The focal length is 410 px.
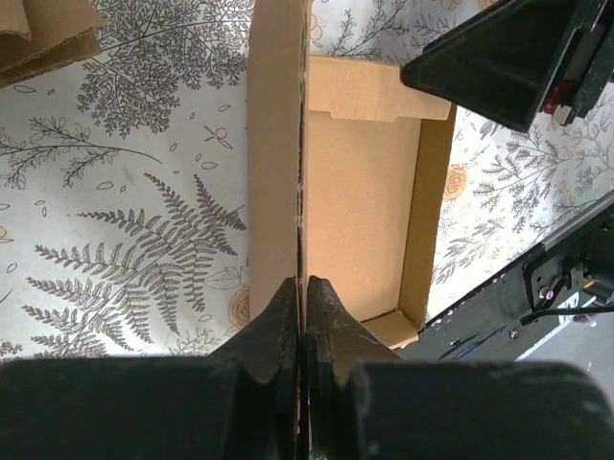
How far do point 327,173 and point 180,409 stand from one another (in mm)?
248

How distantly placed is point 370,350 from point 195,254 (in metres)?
0.208

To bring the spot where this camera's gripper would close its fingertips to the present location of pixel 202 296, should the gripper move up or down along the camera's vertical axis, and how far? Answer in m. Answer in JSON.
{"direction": "down", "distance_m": 0.025}

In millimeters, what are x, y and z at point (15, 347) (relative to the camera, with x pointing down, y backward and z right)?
(69, -244, -172)

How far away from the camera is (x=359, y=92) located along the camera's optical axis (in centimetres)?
24.3

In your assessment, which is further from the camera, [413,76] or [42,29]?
[413,76]

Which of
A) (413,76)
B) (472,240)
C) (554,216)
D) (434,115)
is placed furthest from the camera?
(554,216)

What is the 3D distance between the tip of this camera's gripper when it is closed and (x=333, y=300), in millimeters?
36

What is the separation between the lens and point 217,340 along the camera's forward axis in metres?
0.296

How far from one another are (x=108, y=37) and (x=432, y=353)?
1.181ft

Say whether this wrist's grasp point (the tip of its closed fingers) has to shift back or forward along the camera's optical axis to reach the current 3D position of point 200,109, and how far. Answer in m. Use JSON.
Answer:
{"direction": "forward", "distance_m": 0.094}

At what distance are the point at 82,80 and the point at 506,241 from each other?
0.362 m

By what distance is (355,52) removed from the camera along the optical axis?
10.60 inches

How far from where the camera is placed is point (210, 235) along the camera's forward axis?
0.269 meters

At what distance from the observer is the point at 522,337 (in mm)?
440

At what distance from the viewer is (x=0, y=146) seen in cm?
21.1

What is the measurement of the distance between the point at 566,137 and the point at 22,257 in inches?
17.18

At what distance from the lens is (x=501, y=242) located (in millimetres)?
385

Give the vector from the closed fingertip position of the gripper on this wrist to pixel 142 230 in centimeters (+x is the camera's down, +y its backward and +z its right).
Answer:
(-2.0, -10.3, -10.1)

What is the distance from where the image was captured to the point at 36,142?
0.709ft

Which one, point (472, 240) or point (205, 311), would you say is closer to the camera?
point (205, 311)

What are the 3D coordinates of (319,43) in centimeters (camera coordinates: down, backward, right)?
(-11.7, -25.8, 0.8)

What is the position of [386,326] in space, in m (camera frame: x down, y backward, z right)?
(0.079, -0.335, 0.065)

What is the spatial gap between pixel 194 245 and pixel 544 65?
22.2 cm

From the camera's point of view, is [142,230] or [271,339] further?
[142,230]

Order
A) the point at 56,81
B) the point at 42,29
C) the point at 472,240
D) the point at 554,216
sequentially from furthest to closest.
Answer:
the point at 554,216, the point at 472,240, the point at 56,81, the point at 42,29

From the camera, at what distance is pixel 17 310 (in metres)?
0.238
